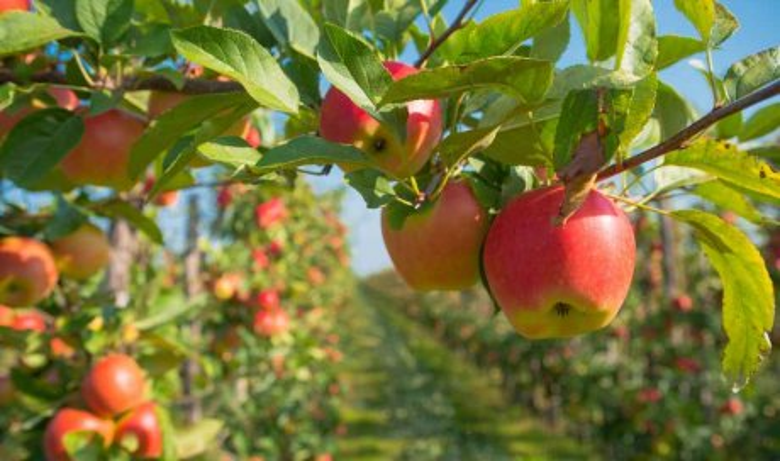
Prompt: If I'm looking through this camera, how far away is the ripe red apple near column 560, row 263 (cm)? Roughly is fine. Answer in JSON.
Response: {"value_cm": 50}

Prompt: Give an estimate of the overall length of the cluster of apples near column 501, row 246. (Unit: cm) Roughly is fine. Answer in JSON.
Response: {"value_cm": 18}

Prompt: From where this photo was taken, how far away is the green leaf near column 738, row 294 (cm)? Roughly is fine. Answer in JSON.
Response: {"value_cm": 51}

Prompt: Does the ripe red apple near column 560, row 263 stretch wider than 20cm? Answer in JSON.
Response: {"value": false}

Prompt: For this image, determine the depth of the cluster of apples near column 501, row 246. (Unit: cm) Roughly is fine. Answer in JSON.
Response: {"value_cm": 51}

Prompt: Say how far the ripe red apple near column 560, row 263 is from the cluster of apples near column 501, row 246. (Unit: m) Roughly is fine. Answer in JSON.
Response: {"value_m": 0.03}

